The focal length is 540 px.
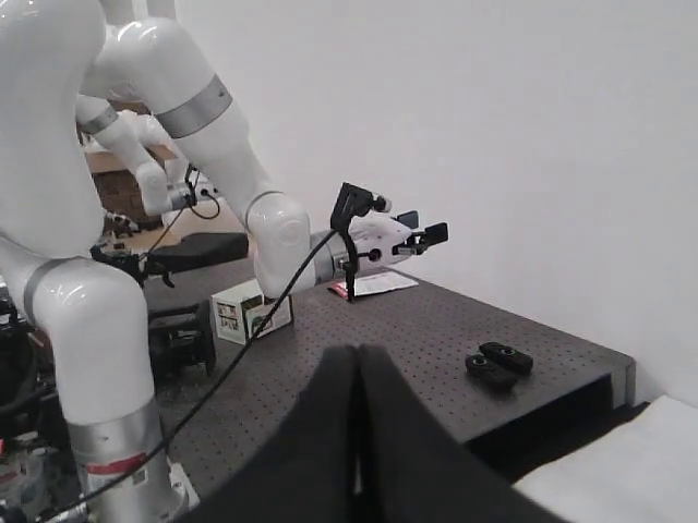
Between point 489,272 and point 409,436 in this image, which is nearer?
point 409,436

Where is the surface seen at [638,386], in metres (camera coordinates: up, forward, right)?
(-0.260, 0.953, 0.506)

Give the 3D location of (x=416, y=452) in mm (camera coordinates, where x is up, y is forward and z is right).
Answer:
(-30, 75, 9)

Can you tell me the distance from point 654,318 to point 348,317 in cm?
61.3

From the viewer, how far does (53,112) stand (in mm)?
514

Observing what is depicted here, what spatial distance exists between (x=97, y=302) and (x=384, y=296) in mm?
869

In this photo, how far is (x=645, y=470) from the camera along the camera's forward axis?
74.1cm

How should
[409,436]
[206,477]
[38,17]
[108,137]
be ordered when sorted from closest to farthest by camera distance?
[409,436] → [38,17] → [206,477] → [108,137]

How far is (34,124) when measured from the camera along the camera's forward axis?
505mm

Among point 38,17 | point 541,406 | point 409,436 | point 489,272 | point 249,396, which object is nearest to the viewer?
point 409,436

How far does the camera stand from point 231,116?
68.0 centimetres

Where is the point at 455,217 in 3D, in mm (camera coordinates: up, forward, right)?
(49, 1264, 248)

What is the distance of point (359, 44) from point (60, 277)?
3.514ft

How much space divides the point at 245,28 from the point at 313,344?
4.547 ft

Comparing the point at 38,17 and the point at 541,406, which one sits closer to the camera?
the point at 38,17

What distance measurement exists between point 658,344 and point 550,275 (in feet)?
0.739

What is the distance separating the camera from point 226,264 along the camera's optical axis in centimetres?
182.0

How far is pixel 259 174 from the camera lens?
0.744 metres

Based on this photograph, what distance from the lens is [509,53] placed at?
3.332 ft

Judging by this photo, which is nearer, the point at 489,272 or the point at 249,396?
the point at 249,396

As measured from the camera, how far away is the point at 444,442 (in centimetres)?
7.8

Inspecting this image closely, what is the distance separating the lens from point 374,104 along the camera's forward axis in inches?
56.40

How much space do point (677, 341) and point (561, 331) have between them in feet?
0.745
